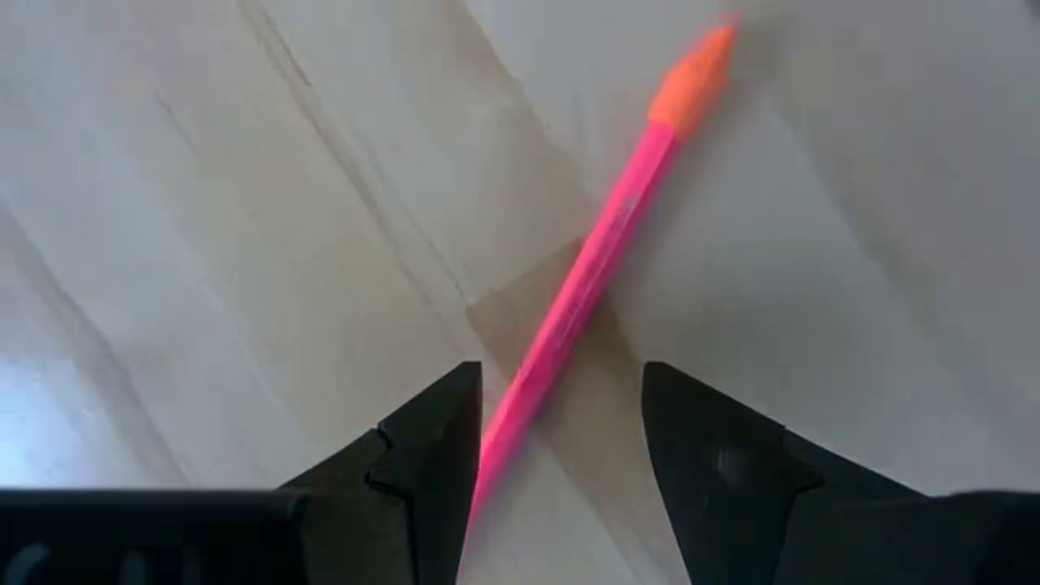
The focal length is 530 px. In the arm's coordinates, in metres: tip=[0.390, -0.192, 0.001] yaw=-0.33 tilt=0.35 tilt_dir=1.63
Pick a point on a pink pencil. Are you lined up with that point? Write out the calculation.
Pink pencil: pixel (603, 268)
Going straight down, the gripper lands at: (574, 379)
Error right in the picture ≈ 0.006 m
Error up in the picture ≈ 0.025 m
Picture right, in the arm's axes = (cos(yaw), sin(yaw)) = (cos(-0.33), sin(-0.33)) = (0.946, -0.324)
Picture up, in the arm's axes = (-sin(yaw), cos(yaw)) = (0.324, 0.946)
Move = error right × picture right + error up × picture up = 0.006 × (0.946, -0.324) + 0.025 × (0.324, 0.946) = (0.014, 0.022) m
New position = tip + move = (0.390, -0.192) + (0.014, 0.022) = (0.404, -0.170) m
Distance to move = √(0.014² + 0.022²) = 0.026 m
Lined up (within 0.02 m)? 0.026 ≥ 0.02, so no
